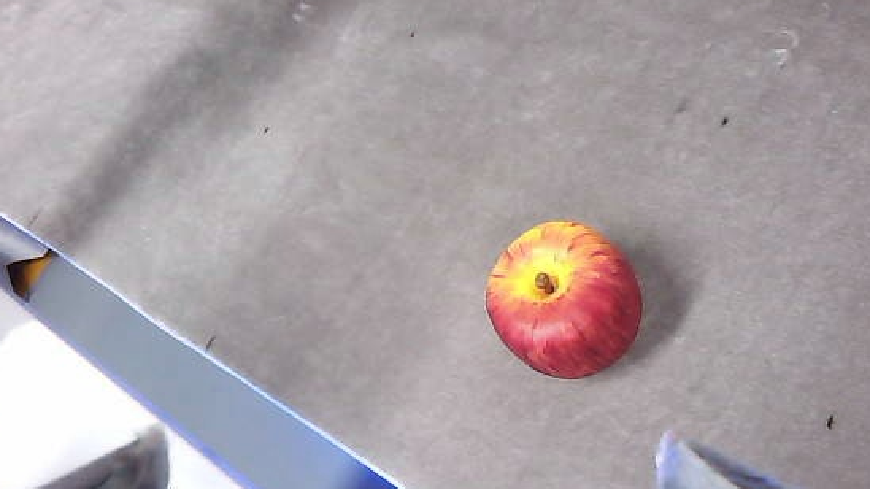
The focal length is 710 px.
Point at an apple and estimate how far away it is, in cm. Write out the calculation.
Pixel: (562, 299)
Endpoints: (510, 245), (620, 355)
Apparent span = √((620 − 510)² + (355 − 245)²) = 156 px
True span ≈ 7.1 cm
Distance = focal length × true span ÷ apparent span = 710 × 7.1 ÷ 156 = 32.3 cm
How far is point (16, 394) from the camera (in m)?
0.504
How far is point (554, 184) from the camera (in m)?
0.408
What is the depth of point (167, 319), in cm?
47.9
